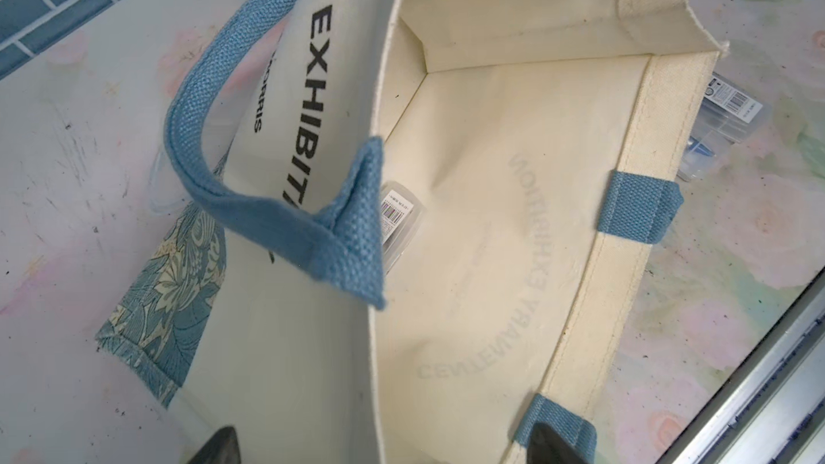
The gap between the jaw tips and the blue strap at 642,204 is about twenty-two centimetres.
